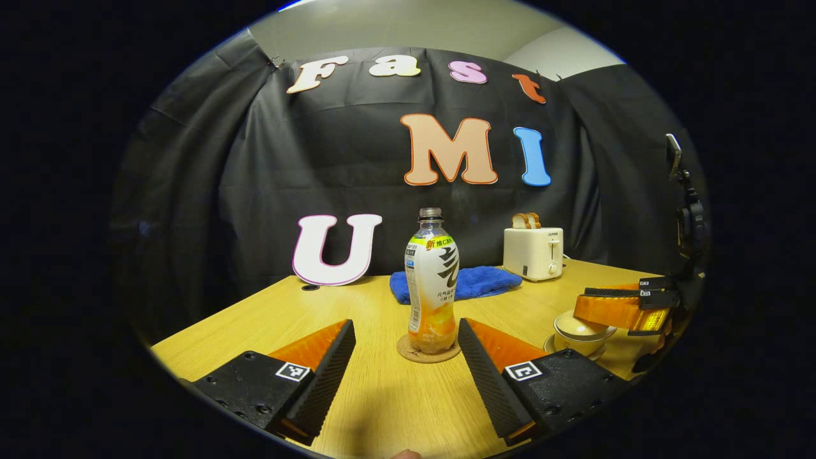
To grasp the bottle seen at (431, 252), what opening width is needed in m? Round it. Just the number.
0.05
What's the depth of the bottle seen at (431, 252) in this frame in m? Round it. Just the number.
0.19
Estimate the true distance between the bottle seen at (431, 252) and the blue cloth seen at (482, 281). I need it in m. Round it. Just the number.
0.32
